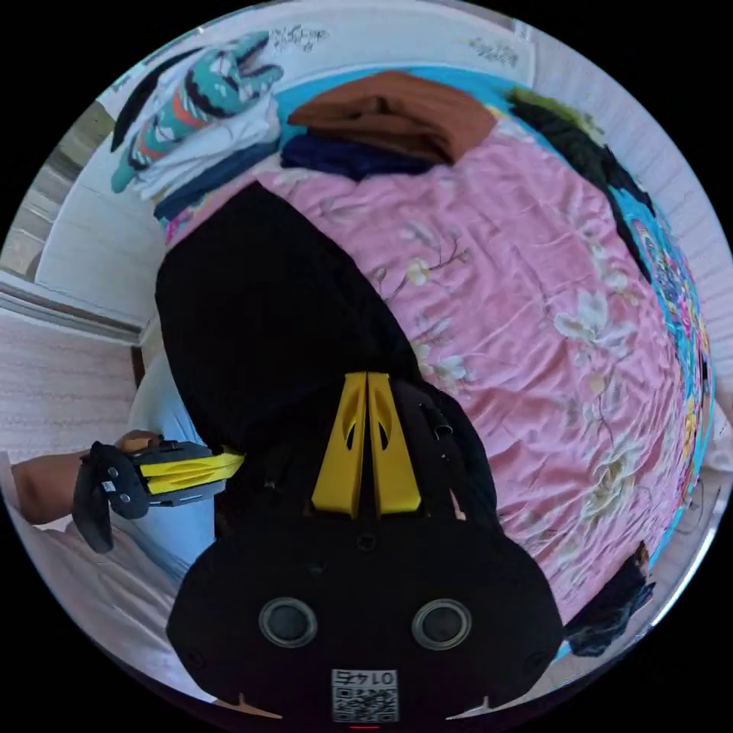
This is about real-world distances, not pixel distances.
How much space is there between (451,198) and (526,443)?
418 mm

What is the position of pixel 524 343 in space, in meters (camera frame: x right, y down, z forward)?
(0.222, -0.040, 0.246)

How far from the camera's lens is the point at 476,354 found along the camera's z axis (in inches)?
9.78

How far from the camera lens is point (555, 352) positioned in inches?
9.44

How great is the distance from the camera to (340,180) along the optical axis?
1.096 ft

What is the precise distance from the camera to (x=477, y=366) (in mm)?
246

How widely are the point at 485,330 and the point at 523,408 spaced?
0.113 meters

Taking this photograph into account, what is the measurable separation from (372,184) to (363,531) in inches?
19.39

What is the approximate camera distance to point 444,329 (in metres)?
0.256

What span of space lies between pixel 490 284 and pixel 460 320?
8.3 centimetres

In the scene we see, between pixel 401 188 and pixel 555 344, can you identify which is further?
pixel 401 188

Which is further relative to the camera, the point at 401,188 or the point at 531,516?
the point at 401,188

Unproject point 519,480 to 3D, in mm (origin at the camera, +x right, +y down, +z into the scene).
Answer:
(201, 138, 211)

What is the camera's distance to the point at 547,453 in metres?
0.214

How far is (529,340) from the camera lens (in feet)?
0.808

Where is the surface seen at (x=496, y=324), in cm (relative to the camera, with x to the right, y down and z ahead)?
(18.0, -6.4, 25.3)

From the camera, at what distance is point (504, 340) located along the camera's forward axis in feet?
0.817

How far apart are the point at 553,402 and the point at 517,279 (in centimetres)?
19.1

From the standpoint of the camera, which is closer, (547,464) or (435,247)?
(547,464)

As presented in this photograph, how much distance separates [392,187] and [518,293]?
30.0 cm

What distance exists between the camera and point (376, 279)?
27.4cm
